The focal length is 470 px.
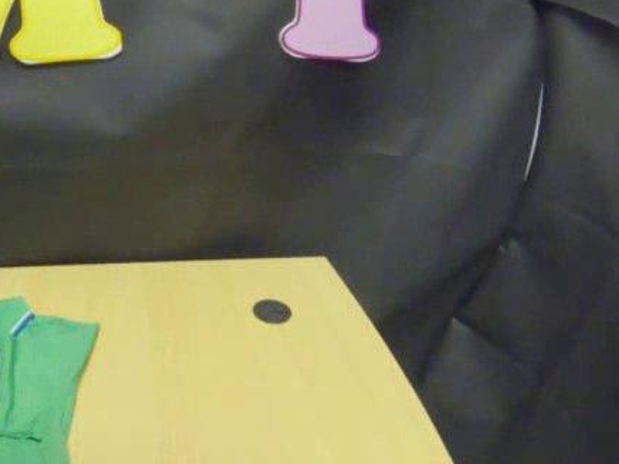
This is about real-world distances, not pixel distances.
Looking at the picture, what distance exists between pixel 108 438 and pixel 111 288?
300mm

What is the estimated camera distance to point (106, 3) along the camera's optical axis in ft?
1.674

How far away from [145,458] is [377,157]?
591mm

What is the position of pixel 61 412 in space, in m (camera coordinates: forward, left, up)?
(0.380, 0.235, -0.207)

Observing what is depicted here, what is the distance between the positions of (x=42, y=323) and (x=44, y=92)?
1.184 feet

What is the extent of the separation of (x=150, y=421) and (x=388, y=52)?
0.658 metres

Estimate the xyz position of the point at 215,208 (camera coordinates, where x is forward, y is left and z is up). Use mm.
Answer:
(704, 142, 41)

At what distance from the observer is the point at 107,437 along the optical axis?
0.377 m

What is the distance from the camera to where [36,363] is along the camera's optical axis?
0.438 meters

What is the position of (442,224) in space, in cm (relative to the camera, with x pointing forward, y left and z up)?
(84.9, -25.5, 2.4)

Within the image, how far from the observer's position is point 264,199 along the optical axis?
2.377 ft

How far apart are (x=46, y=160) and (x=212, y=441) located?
47.6 centimetres

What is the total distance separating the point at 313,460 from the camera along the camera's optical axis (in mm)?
415

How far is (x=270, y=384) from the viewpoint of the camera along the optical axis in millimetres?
506

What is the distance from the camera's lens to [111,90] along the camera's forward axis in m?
0.563

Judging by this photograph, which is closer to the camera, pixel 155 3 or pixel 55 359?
pixel 55 359

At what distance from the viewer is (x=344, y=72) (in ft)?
2.182

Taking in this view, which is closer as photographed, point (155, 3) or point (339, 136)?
point (155, 3)

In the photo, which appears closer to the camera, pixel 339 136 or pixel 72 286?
pixel 72 286

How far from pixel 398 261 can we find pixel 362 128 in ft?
0.935

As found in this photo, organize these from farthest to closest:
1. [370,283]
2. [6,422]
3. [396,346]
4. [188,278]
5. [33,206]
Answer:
[396,346], [370,283], [188,278], [33,206], [6,422]

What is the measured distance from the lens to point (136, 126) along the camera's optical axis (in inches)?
23.50

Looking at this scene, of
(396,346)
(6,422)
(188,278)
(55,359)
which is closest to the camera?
(6,422)
